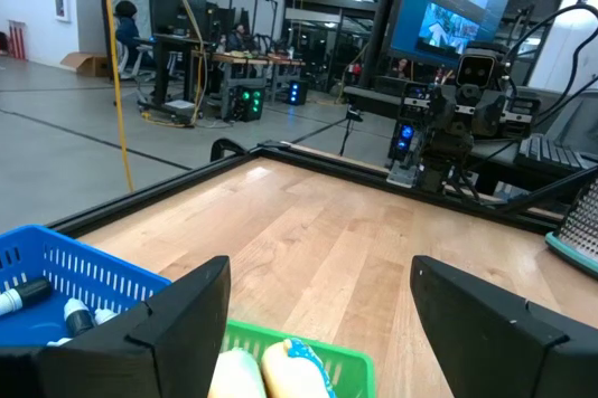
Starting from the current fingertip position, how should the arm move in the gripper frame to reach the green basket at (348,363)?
To get to the green basket at (348,363): 31 mm to the right, 125 mm down and 92 mm forward.
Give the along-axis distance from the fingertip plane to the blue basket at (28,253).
About 177 mm.
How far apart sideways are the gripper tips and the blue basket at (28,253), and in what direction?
Best guess: 231 mm to the left.
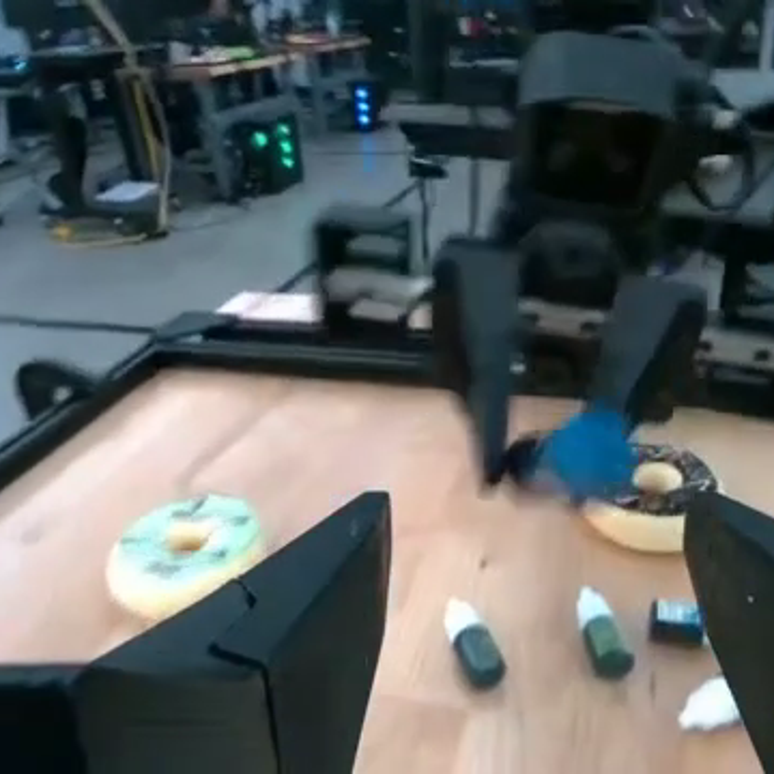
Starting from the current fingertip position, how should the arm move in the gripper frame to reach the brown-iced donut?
To get to the brown-iced donut: 78 mm to the right, 138 mm down and 239 mm forward.
